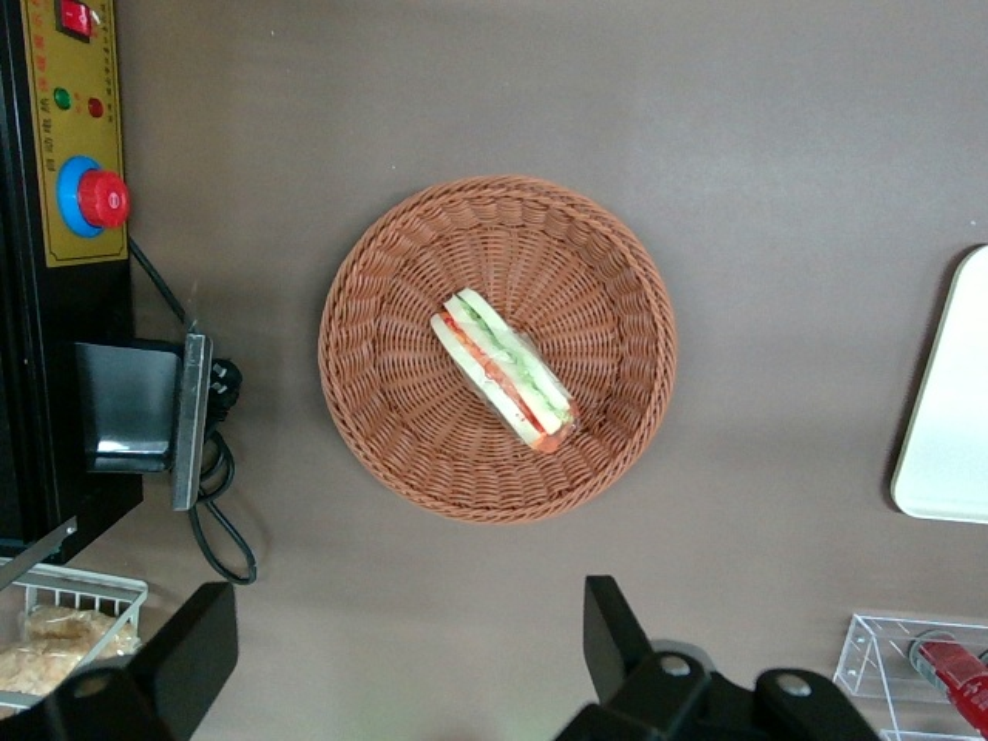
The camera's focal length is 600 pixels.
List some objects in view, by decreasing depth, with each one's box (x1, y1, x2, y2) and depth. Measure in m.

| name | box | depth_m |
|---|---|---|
| packaged bread | [25, 605, 139, 658] | 0.597 |
| white wire basket | [0, 565, 148, 710] | 0.595 |
| white tray | [892, 247, 988, 523] | 0.580 |
| packaged bread | [0, 639, 91, 696] | 0.574 |
| round wicker basket | [318, 176, 676, 523] | 0.516 |
| wrapped sandwich | [431, 289, 577, 452] | 0.473 |
| black machine | [0, 0, 142, 562] | 0.442 |

